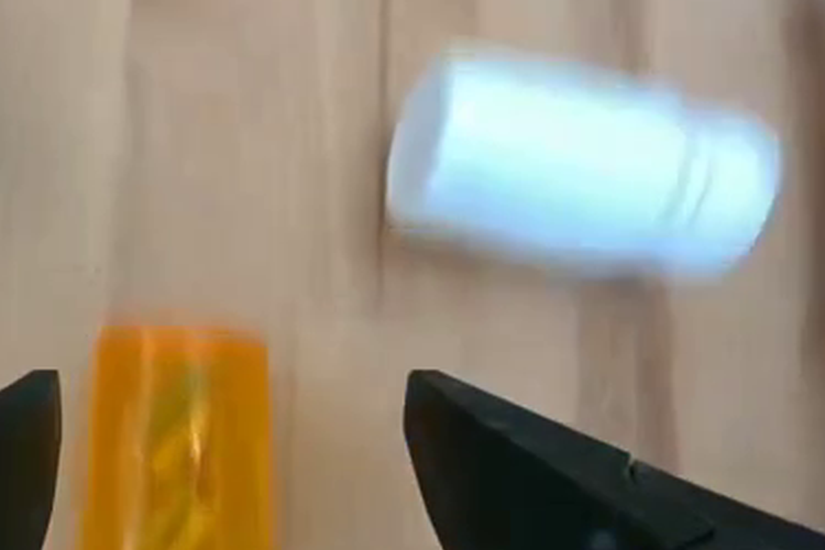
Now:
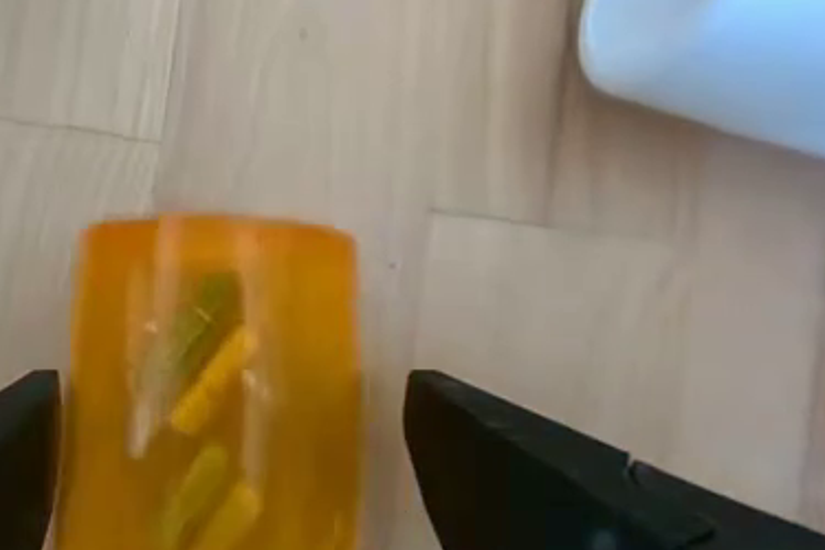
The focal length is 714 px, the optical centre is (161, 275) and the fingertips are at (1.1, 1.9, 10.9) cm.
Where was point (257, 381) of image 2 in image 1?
[209, 440]
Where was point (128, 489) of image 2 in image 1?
[124, 516]
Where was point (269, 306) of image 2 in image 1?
[214, 389]
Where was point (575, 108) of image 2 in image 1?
[390, 248]
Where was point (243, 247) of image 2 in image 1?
[197, 346]
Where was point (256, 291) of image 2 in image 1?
[205, 378]
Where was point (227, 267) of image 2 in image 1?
[187, 361]
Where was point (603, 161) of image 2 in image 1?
[413, 284]
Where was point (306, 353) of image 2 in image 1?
[239, 421]
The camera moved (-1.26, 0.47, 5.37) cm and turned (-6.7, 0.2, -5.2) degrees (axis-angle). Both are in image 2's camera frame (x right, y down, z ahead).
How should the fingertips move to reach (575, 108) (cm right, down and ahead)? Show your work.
Match in image 1: (390, 248)
Lens distortion: small
Corrected for the turn = (390, 248) rotated by (6.7, -0.2, 5.2) degrees = (395, 185)
Disparity in x = 395 - 575 = -180 px
Pixels from centre = 395 - 161 = 234 px
Depth = (focal length * move right - pixels from centre * move ahead) / disparity = (714 * (-1.26) - 234 * 5.37) / (-180) = (-899.64 - 1256.58) / (-180) = -2156.22 / (-180) = 12.0 cm
Right of the camera = (x - centre x) * depth / focal length = (575 - 161) * 12.0 / 714 = 7.0 cm
Down from the camera = (y - centre y) * depth / focal length = (108 - 275) * 12.0 / 714 = -2.8 cm
Offset = (right, down, depth) - fingertips = (7.0, -2.8, 12.0) - (1.1, 1.9, 10.9) = (5.9, -4.7, 1.1) cm
Between the fingers? no
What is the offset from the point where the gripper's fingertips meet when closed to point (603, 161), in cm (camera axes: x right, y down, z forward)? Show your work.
Match in image 1: (413, 284)
Lens distortion: small
Corrected for the turn = (413, 284) rotated by (6.7, -0.2, 5.2) degrees = (413, 223)
Disparity in x = 413 - 603 = -190 px
Pixels from centre = 413 - 161 = 252 px
Depth = (focal length * move right - pixels from centre * move ahead) / disparity = (714 * (-1.26) - 252 * 5.37) / (-190) = (-899.64 - 1353.24) / (-190) = -2252.88 / (-190) = 11.9 cm
Right of the camera = (x - centre x) * depth / focal length = (603 - 161) * 11.9 / 714 = 7.4 cm
Down from the camera = (y - centre y) * depth / focal length = (161 - 275) * 11.9 / 714 = -1.9 cm
Offset = (right, down, depth) - fingertips = (7.4, -1.9, 11.9) - (1.1, 1.9, 10.9) = (6.3, -3.8, 1.0) cm
Between the fingers? no
